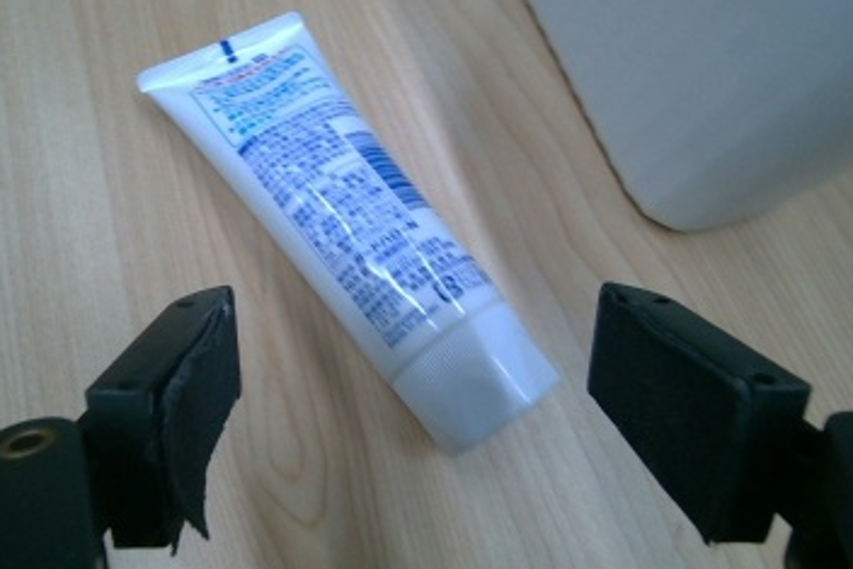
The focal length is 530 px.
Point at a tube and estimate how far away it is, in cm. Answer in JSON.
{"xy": [342, 216], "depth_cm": 14.1}
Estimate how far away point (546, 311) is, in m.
0.174
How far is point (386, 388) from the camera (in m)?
0.160
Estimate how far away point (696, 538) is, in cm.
15.7
